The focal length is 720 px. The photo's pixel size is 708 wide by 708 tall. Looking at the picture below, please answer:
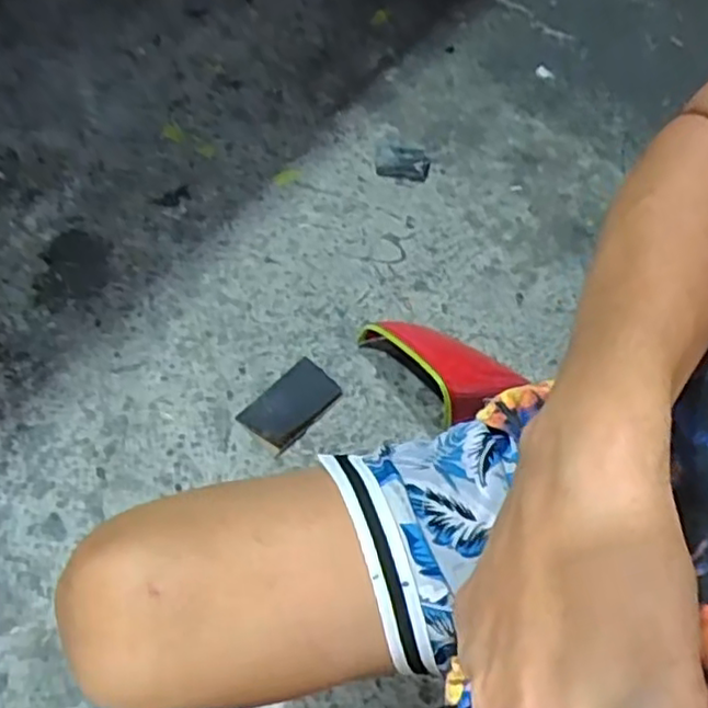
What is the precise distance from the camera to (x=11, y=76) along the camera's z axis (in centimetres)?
110.3

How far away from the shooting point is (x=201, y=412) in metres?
0.866

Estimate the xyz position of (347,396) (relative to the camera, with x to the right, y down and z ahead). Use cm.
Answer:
(-0.7, 5.2, 88.0)

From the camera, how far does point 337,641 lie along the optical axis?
0.393 metres

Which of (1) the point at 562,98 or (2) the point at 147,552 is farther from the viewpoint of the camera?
(1) the point at 562,98

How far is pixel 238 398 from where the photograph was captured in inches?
34.68

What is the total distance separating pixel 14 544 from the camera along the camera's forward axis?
77.9 centimetres

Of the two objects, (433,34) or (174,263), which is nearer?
(174,263)

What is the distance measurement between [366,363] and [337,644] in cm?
53.2

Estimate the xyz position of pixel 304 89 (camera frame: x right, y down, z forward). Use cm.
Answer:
(-7.8, -41.6, 112.9)

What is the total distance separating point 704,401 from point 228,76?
1.033m

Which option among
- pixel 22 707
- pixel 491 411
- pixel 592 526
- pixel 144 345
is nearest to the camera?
pixel 592 526

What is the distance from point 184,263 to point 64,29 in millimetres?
517

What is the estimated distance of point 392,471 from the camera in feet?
1.387

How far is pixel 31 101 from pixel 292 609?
98.2cm

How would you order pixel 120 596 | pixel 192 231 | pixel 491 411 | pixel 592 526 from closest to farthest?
pixel 592 526
pixel 120 596
pixel 491 411
pixel 192 231

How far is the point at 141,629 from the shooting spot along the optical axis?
1.172 feet

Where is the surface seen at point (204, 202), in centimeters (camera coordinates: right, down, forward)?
(-21.4, -21.7, 102.5)

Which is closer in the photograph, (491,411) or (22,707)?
(491,411)

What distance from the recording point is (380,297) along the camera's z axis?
0.952m

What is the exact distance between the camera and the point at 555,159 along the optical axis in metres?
1.086

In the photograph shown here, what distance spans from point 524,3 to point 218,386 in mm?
869

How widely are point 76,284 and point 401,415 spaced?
462mm
